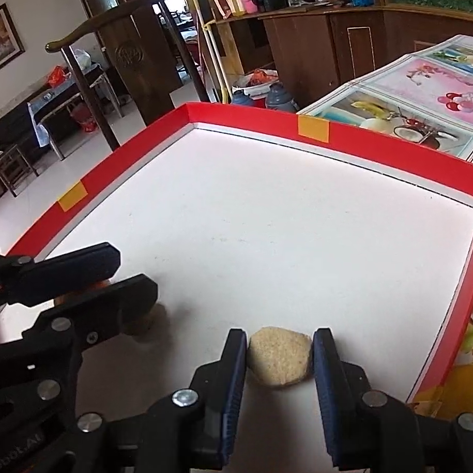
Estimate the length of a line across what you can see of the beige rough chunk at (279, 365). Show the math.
Actual size ≈ 2.4 cm
Edge pixels: (278, 389), (281, 327)
Apparent size = √((281 - 278)² + (389 - 327)²) = 62 px
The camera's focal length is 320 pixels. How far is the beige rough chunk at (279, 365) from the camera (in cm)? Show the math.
Depth = focal length × actual size / apparent size = 320 × 2.4 / 62 = 12.4 cm
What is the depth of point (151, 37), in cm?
260.3
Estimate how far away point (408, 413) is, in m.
0.068
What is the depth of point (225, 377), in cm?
8.7
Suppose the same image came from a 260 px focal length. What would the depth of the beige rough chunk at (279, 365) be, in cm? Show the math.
Depth = focal length × actual size / apparent size = 260 × 2.4 / 62 = 10.1 cm
